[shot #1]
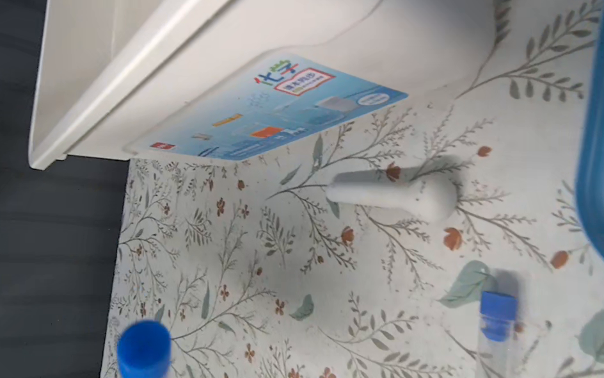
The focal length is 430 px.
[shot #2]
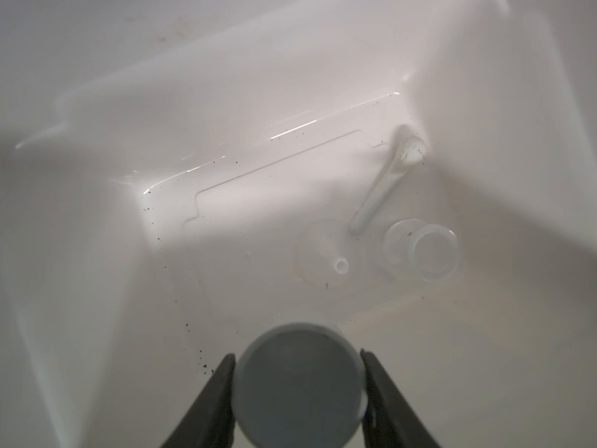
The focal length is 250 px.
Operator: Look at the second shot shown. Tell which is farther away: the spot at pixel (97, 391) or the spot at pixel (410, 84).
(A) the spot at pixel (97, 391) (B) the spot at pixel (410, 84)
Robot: B
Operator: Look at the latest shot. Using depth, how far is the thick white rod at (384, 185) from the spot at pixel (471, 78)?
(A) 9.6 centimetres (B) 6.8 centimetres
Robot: A
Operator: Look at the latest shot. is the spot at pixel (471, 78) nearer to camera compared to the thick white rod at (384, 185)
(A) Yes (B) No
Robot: A
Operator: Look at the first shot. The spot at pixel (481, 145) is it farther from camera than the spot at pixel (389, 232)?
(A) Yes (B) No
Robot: B
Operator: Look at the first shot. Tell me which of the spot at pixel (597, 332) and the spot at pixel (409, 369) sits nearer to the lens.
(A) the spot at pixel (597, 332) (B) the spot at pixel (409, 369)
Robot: A
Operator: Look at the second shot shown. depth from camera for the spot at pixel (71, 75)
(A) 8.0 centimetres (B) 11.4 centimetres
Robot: B
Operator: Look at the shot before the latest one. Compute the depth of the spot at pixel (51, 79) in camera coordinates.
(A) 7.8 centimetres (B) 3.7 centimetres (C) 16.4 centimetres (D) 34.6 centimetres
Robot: D
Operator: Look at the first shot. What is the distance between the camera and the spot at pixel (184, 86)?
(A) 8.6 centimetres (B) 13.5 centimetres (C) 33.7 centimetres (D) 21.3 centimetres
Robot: D
